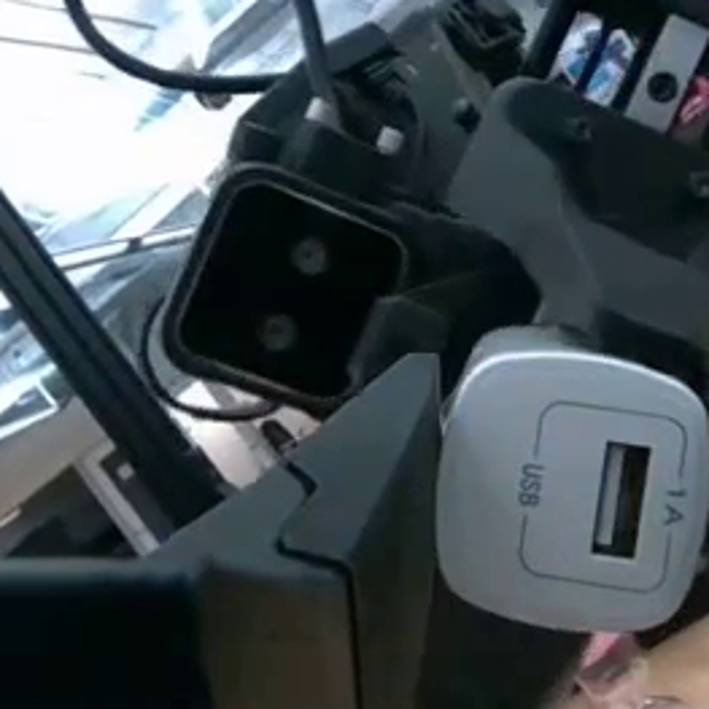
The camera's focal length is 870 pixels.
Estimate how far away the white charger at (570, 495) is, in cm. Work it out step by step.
True span ≈ 3.0 cm
Endpoints: (544, 627), (599, 355)
Apparent span = √((599 − 544)² + (627 − 355)²) = 278 px
Depth = focal length × true span / apparent span = 870 × 3.0 / 278 = 9.4 cm
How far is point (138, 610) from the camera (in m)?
0.034
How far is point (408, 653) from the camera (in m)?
0.080
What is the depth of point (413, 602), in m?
0.082
